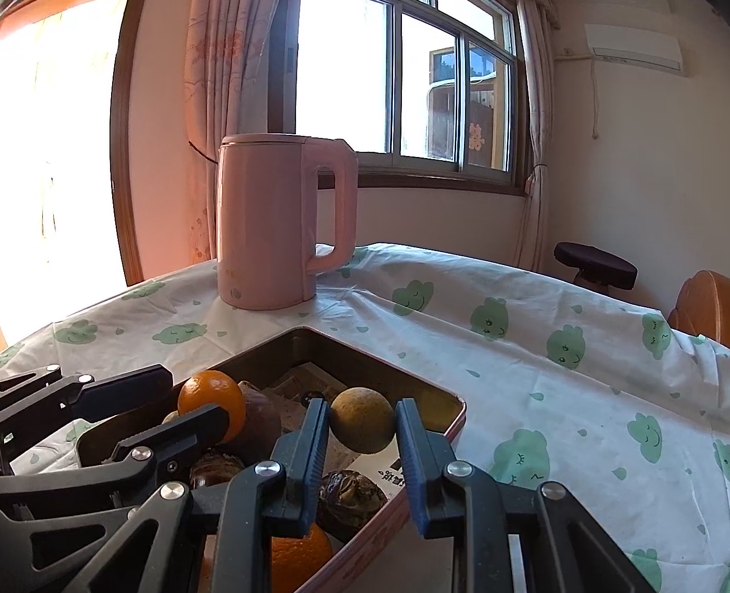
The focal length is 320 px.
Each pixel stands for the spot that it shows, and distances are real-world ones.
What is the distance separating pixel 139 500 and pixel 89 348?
317 millimetres

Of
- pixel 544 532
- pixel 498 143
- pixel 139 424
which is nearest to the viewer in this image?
pixel 544 532

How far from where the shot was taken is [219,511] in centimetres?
5.9

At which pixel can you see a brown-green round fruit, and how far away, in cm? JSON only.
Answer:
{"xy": [362, 421], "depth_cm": 10.9}

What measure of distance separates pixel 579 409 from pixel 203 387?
0.933ft

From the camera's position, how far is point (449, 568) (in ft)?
0.368

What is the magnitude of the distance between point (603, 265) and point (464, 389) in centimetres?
181.4

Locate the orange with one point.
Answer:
[214,396]

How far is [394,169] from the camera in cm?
139.0

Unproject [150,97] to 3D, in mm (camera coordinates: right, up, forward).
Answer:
(-652, 642, 670)

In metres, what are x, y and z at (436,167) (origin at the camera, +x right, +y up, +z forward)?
(0.380, 0.694, 1.564)

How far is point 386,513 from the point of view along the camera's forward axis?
110mm

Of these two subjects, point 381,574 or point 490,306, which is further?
point 490,306

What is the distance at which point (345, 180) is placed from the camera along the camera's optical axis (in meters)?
0.344

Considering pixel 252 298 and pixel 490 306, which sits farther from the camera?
pixel 252 298

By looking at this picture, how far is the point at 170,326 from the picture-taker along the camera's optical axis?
1.079 ft

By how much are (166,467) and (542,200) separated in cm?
237.8

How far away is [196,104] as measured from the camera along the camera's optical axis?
715 millimetres

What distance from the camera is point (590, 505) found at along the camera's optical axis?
0.131 m
